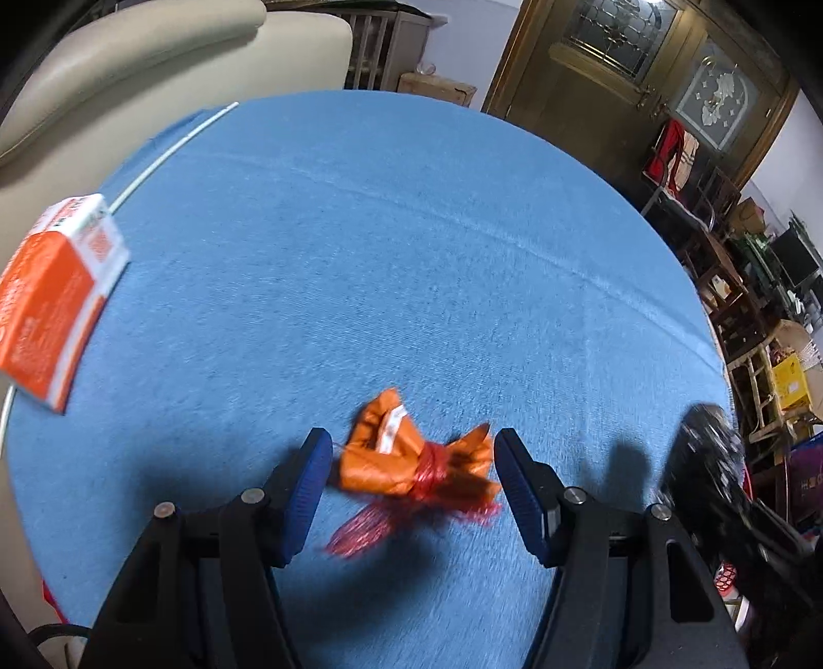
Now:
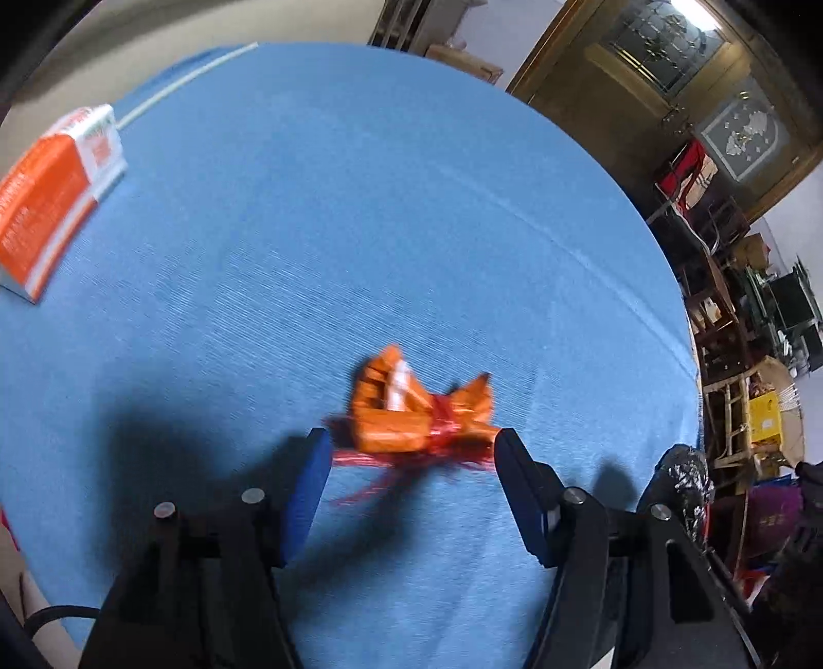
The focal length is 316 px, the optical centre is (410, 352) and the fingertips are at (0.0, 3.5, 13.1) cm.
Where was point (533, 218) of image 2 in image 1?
[532, 243]
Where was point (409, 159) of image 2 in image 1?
[403, 205]
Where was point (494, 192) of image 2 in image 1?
[490, 223]
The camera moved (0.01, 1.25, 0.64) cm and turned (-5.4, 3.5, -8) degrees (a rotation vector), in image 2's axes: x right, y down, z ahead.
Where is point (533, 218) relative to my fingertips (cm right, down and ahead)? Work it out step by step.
Same point in image 1: (532, 243)
Lens distortion: too large to triangulate
Depth by eye ≈ 25.0 cm
Right of the camera ≈ 11.0 cm
Down from the camera ≈ -12.0 cm
Offset = (right, down, depth) - fingertips = (11.0, -12.0, 25.0) - (0.0, 3.5, 13.1) = (11.0, -15.5, 11.9) cm
If I closed now, would that point be between the fingertips? no
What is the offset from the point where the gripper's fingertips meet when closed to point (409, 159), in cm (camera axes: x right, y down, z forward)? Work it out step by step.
Same point in image 1: (403, 205)
Lens distortion: too large to triangulate
Depth by eye ≈ 22.5 cm
Right of the camera ≈ -0.1 cm
Down from the camera ≈ -15.8 cm
Offset = (right, down, depth) - fingertips = (-0.1, -15.8, 22.5) - (0.0, 3.5, 13.1) = (-0.1, -19.3, 9.4) cm
If I closed now, would that point be between the fingertips? no
